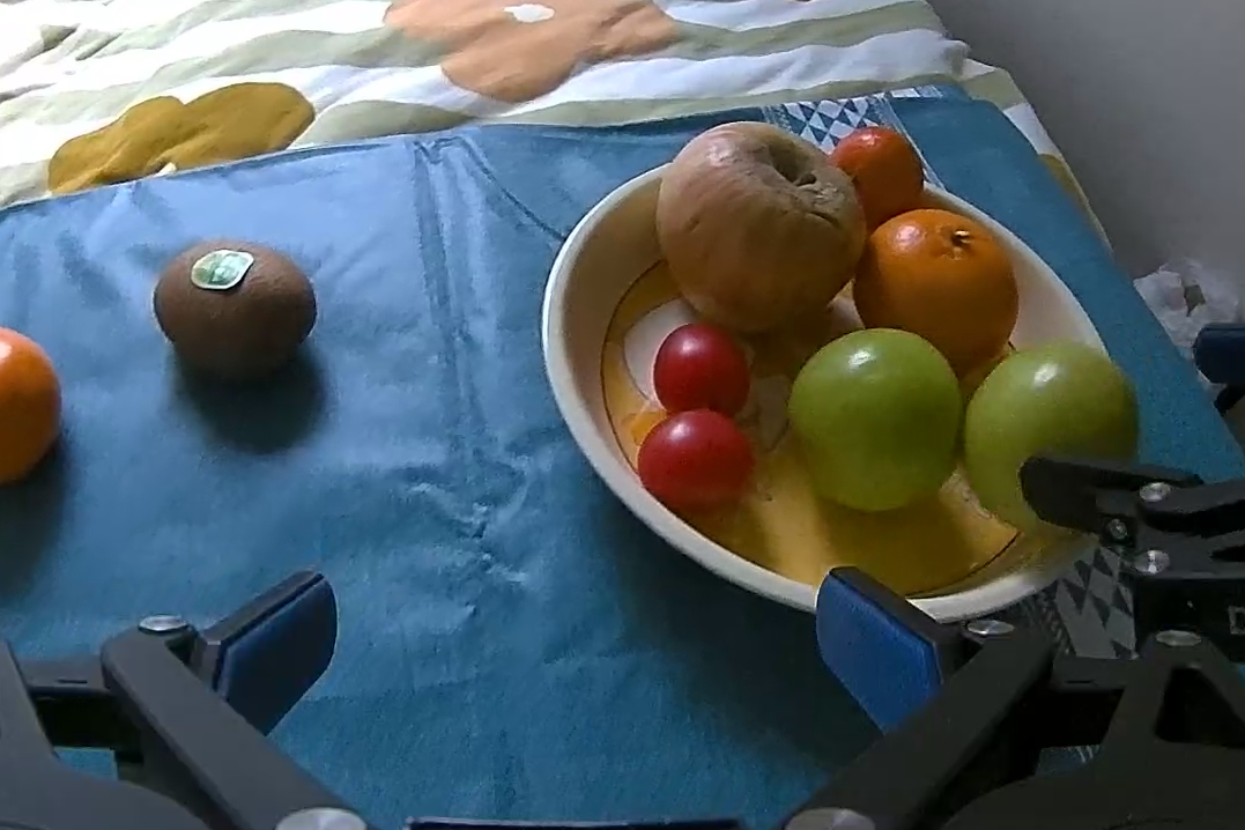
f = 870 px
From the camera, how far is the cream bowl? Use m.
0.288
How far is the blue cloth @ (407, 443) away from the kiwi @ (234, 306)? Use m.
0.074
Before the grasp: does the brown apple fit within a 0.036 m grip aperture?
no
Distance from camera: which is greater, the floral duvet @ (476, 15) or the brown apple?
floral duvet
